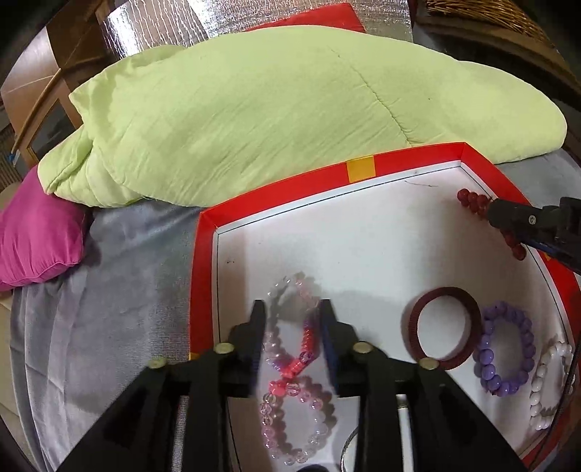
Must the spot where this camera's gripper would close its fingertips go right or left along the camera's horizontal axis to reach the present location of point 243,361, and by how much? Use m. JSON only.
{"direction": "left", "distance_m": 0.017}

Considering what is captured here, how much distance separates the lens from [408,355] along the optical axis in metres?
0.102

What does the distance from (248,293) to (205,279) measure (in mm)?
33

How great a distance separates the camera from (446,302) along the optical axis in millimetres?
109

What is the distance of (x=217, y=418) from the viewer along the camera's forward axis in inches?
1.82

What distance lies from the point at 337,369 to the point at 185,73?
0.230m

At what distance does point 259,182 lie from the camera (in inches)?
7.66

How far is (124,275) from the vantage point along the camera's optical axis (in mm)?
222

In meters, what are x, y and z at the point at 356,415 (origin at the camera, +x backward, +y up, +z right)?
(-0.091, -0.090, 0.035)

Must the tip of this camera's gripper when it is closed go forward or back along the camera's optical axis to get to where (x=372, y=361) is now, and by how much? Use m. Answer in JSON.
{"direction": "back", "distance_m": 0.061}

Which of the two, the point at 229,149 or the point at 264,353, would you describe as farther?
the point at 229,149

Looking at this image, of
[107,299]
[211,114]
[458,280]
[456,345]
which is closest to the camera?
[456,345]

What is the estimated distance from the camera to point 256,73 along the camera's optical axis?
135mm

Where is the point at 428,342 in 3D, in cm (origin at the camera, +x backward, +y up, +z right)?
(-10.1, -5.4, 7.9)

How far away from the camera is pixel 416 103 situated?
0.151m

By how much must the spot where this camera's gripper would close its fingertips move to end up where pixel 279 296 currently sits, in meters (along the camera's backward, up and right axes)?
(-0.016, 0.003, -0.007)

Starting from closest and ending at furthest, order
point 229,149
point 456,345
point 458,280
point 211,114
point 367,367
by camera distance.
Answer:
point 367,367
point 456,345
point 458,280
point 211,114
point 229,149

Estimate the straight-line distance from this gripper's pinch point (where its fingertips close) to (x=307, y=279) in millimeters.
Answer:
25

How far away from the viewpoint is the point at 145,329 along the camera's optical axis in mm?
163

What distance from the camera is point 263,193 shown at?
0.566 feet

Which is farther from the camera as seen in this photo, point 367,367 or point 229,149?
point 229,149

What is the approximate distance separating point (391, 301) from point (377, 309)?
0.034 feet

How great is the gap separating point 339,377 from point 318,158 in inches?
6.64

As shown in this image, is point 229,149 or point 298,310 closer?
point 298,310

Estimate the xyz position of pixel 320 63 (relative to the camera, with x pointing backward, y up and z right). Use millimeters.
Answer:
(-134, 152, 25)

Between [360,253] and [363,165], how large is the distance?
0.245 feet

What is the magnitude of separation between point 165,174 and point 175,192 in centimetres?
2.3
